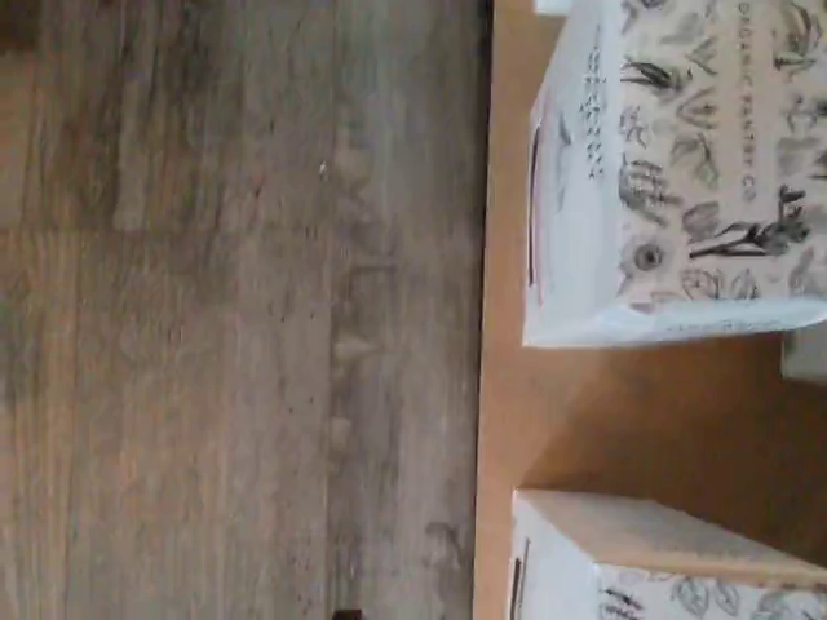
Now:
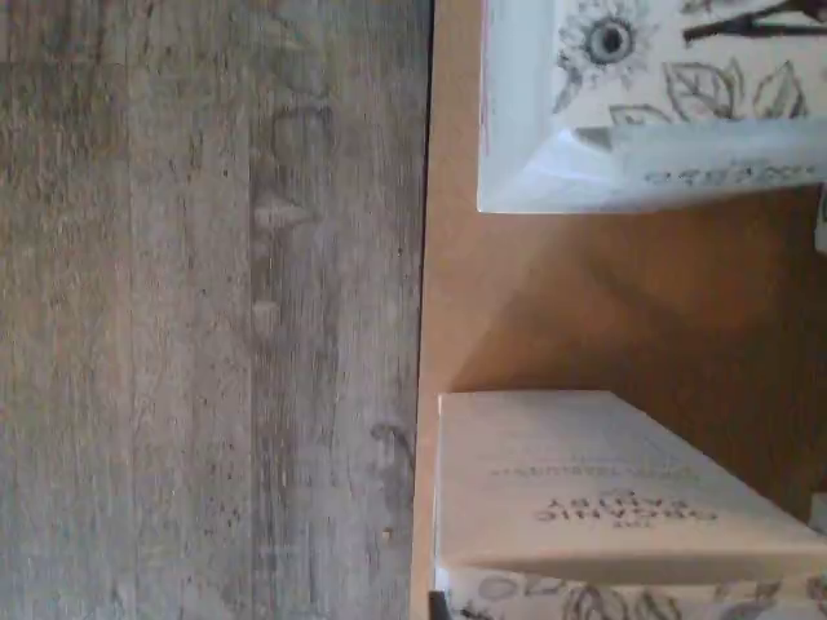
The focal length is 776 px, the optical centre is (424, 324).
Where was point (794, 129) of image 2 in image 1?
[754, 304]
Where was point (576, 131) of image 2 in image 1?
[631, 304]
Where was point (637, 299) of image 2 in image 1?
[648, 413]
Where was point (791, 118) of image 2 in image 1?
[751, 299]
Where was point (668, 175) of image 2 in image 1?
[681, 327]
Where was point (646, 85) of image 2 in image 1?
[670, 281]
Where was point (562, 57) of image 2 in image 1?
[621, 264]
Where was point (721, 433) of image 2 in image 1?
[720, 521]
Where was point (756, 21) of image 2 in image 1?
[729, 248]
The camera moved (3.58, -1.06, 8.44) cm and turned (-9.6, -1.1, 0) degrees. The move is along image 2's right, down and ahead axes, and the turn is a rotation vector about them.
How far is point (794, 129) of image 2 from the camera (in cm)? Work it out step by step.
Match in image 1: (754, 304)
Lens distortion: small
Without the rotation = (754, 304) rotated by (9.6, 1.1, 0) degrees = (778, 171)
Disparity in y = 171 - 129 = 42 px
Pixels from centre = 171 - 324 = -153 px
Depth = (focal length · move down - pixels from centre · move ahead) / disparity = (776 · (-1.06) - (-153) · 8.44) / 42 = (-822.56 - (-1291.32)) / 42 = 468.76 / 42 = 11.2 cm
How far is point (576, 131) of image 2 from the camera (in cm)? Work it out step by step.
Match in image 1: (631, 304)
Lens distortion: small
Without the rotation = (631, 304) rotated by (9.6, 1.1, 0) degrees = (651, 172)
Disparity in x = 651 - 576 = 75 px
Pixels from centre = 651 - 424 = 227 px
Depth = (focal length · move right - pixels from centre · move ahead) / disparity = (776 · 3.58 - 227 · 8.44) / 75 = (2778.08 - 1915.88) / 75 = 862.2 / 75 = 11.5 cm
